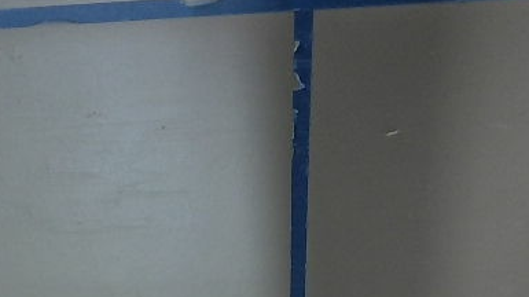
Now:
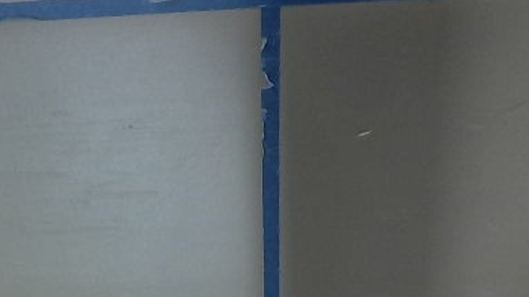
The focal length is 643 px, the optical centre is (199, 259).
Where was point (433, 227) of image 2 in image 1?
[457, 224]
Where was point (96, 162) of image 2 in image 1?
[129, 163]
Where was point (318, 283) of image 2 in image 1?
[343, 280]
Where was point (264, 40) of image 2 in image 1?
[297, 43]
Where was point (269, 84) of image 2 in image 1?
[301, 85]
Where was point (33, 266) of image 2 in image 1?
[63, 265]
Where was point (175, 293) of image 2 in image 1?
[202, 291]
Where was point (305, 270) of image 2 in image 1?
[331, 267]
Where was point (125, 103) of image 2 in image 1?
[159, 105]
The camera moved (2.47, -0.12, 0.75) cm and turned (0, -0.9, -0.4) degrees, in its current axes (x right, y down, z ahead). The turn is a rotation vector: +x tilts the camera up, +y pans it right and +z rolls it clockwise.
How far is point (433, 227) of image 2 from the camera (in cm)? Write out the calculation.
Same point in image 1: (457, 224)
Lens distortion: small
Corrected for the turn = (457, 224) rotated by (0, 0.9, 0.4) degrees = (469, 226)
Disparity in x = 469 - 433 = 36 px
Pixels from centre = 469 - 199 = 270 px
Depth = (focal length · move right - pixels from centre · move ahead) / disparity = (643 · 2.47 - 270 · 0.75) / 36 = (1588.21 - 202.5) / 36 = 1385.71 / 36 = 38.5 cm
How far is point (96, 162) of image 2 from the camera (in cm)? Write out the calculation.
Same point in image 1: (129, 163)
Lens distortion: small
Corrected for the turn = (129, 163) rotated by (0, 0.9, 0.4) degrees = (140, 163)
Disparity in x = 140 - 96 = 44 px
Pixels from centre = 140 - 199 = -59 px
Depth = (focal length · move right - pixels from centre · move ahead) / disparity = (643 · 2.47 - (-59) · 0.75) / 44 = (1588.21 - (-44.25)) / 44 = 1632.46 / 44 = 37.1 cm
